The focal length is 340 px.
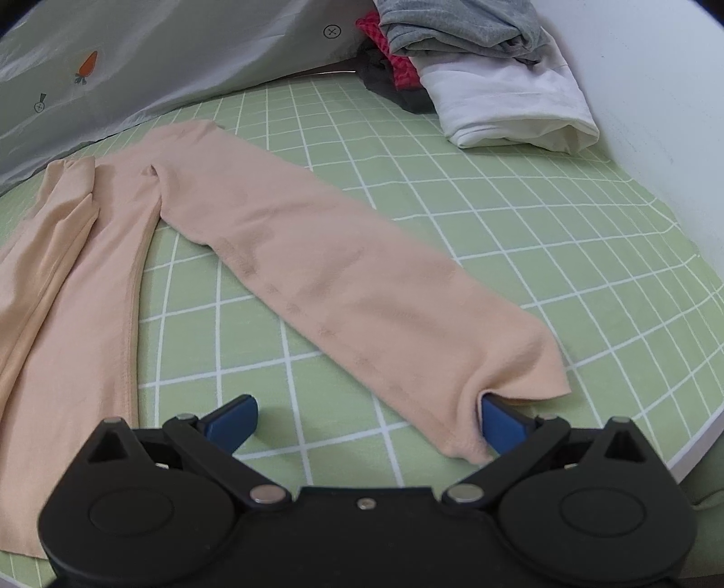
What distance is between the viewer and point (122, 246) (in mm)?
216

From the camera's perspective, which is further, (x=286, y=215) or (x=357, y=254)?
(x=286, y=215)

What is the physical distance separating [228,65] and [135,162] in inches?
9.29

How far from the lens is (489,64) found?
0.29 meters

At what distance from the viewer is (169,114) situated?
0.41 metres

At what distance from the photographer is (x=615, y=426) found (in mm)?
70

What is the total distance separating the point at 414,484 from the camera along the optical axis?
133 mm

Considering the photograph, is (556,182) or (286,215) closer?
(286,215)

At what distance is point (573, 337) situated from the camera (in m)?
0.18

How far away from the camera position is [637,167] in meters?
0.30

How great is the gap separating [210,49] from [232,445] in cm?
57.0

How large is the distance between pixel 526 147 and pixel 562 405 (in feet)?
1.03

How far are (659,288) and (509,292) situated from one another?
161 mm

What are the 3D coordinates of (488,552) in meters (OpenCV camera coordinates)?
(0.018, 0.037, 0.040)

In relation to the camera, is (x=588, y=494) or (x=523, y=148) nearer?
(x=588, y=494)

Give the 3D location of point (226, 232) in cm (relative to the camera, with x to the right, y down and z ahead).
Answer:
(-10.3, -5.9, 22.1)

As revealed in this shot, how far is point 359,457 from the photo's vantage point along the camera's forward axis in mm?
140

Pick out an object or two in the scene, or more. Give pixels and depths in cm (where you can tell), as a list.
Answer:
- white wall [655, 112]
- cuff [465, 433]: 13.9 cm
